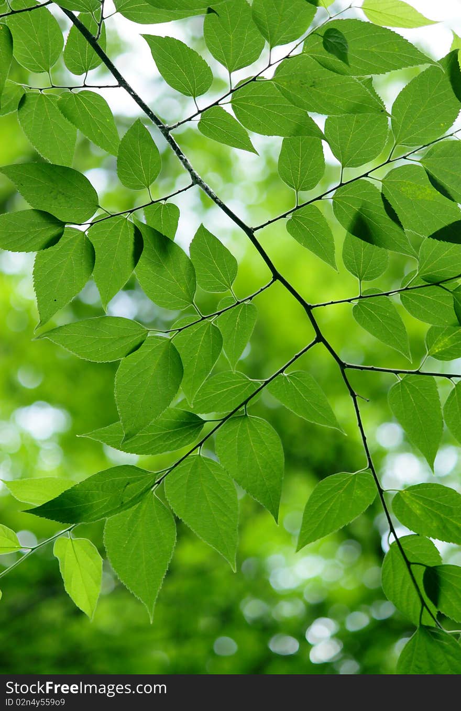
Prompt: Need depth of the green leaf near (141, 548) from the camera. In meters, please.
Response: about 0.436 m

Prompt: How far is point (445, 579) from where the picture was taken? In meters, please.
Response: about 0.446 m

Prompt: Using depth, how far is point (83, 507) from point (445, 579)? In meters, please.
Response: about 0.207 m

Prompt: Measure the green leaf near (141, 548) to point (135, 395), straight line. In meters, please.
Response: about 0.088 m

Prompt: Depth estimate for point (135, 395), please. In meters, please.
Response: about 0.416 m

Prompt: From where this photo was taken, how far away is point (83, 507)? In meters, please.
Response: about 0.417 m

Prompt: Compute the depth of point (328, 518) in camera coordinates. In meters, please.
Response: about 0.464 m

